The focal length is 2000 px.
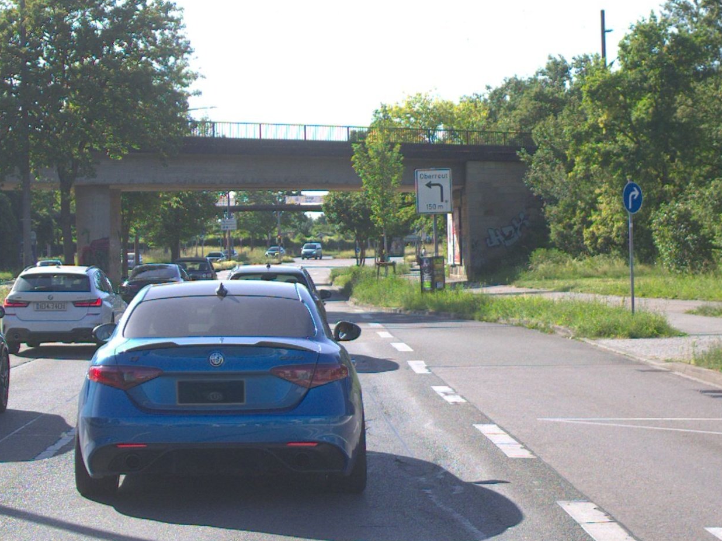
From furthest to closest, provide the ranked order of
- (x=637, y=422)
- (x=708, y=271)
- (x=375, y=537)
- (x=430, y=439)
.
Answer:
(x=708, y=271)
(x=637, y=422)
(x=430, y=439)
(x=375, y=537)

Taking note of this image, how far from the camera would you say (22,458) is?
52.6ft

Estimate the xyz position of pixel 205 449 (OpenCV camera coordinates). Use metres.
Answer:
(-0.91, 1.04, 11.76)

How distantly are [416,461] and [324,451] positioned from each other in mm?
4224

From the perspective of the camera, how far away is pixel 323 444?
38.8 ft

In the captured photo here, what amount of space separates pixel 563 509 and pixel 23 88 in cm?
4922

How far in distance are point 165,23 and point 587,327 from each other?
26416mm

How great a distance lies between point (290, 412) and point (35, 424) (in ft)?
26.6

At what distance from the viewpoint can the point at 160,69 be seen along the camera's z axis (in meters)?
60.9

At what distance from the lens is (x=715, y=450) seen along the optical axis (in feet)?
55.2

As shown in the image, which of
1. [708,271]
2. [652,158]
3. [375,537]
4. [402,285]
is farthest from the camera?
[652,158]

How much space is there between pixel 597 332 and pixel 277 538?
27629 mm

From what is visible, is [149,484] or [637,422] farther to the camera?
[637,422]

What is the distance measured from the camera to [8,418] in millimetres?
19410

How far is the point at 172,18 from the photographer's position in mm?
62645

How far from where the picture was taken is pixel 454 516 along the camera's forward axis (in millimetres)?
12650

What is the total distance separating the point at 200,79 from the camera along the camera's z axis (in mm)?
61087

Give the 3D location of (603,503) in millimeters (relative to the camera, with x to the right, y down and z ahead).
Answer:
(1585, 1514, 13117)

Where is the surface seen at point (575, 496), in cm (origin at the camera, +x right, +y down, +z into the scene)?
(144, 151, 1352)

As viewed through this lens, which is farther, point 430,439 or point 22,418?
point 22,418

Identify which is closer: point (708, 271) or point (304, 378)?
point (304, 378)

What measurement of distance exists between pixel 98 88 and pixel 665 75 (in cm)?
2808

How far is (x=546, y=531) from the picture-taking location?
38.4 ft
